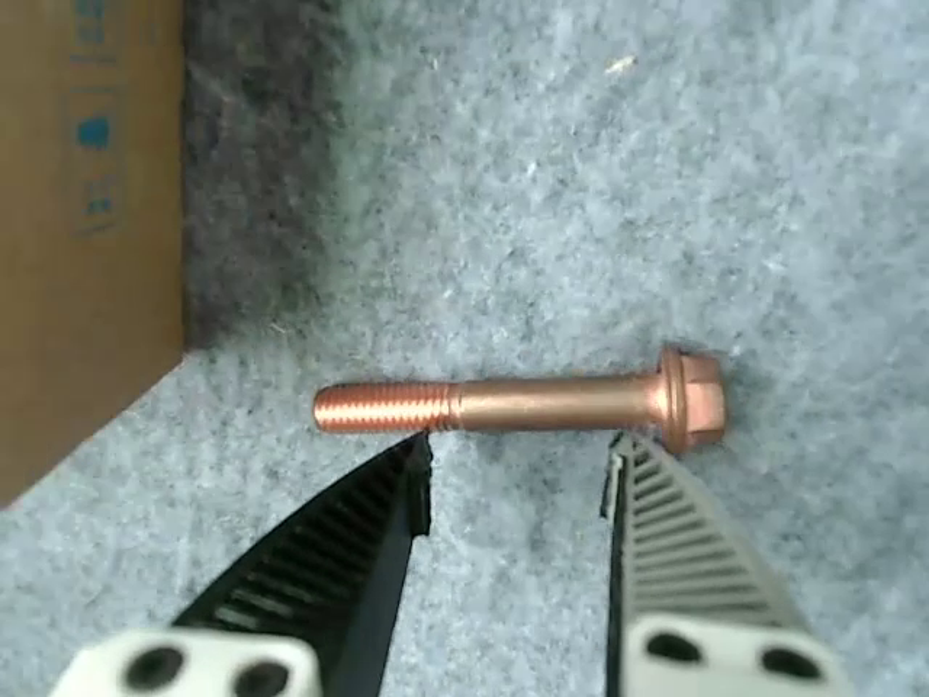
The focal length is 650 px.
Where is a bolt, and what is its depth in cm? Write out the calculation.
Position in the image: (516, 402)
Endpoints: (314, 400), (725, 400)
Span in pixels = 725 - 314 = 411 px
Actual span: about 7.7 cm
Depth = focal length * actual span / span in pixels = 650 * 7.7 / 411 = 12.2 cm
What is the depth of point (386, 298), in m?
0.12
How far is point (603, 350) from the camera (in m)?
0.12
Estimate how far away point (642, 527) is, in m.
0.10
